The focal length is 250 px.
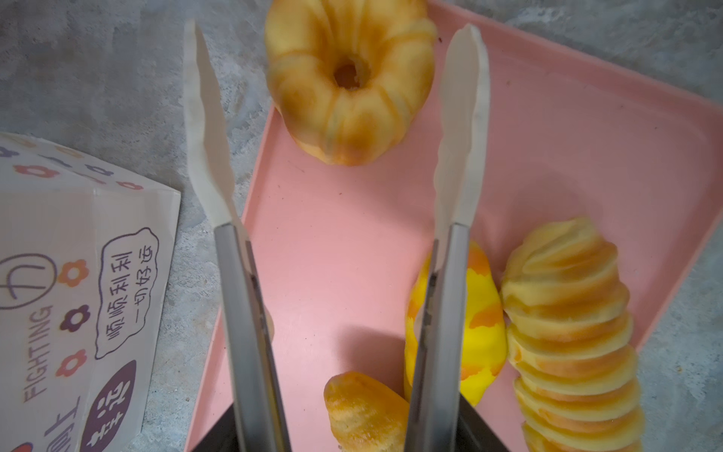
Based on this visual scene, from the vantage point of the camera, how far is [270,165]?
0.174 meters

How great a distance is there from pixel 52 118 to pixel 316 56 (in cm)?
21.5

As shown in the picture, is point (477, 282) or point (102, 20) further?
point (102, 20)

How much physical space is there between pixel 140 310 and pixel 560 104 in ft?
0.984

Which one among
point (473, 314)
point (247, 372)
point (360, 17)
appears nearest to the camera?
point (247, 372)

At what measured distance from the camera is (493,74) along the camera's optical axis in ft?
0.500

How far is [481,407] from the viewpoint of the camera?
18.8cm

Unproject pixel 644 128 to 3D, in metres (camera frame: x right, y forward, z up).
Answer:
(0.175, 0.151, 0.065)

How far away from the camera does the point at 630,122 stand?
0.151m

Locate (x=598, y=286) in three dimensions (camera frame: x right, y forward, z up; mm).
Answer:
(125, 126, -19)

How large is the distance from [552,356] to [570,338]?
0.039 ft

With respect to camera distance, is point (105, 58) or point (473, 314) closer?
point (473, 314)

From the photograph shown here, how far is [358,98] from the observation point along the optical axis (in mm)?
119

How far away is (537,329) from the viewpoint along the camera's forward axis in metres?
0.135

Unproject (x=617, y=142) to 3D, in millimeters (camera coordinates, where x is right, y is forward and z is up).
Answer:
(162, 153, 58)

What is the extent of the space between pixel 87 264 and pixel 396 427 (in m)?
0.190

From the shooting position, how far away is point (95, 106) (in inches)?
7.22

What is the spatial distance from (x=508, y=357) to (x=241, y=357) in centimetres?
15.8

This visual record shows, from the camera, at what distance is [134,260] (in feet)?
0.525

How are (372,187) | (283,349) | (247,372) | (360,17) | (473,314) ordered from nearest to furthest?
(247,372) → (360,17) → (473,314) → (372,187) → (283,349)

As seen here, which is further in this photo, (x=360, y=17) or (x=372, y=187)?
(x=372, y=187)

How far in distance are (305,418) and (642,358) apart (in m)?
0.249

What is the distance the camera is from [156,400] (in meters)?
0.222
